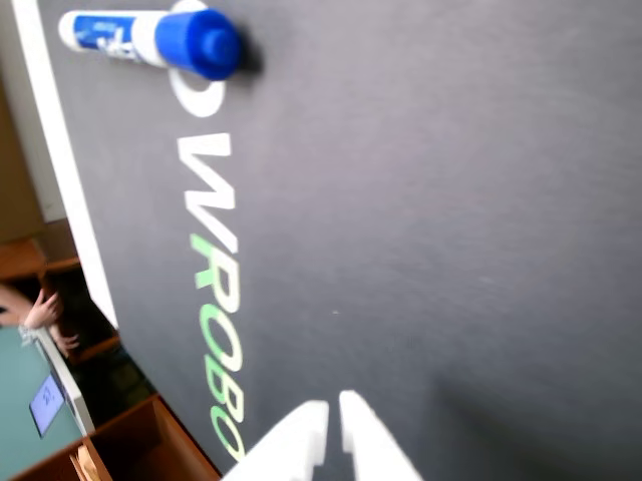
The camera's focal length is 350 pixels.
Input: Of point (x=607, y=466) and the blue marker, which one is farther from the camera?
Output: The blue marker.
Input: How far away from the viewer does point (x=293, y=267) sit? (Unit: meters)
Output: 0.125m.
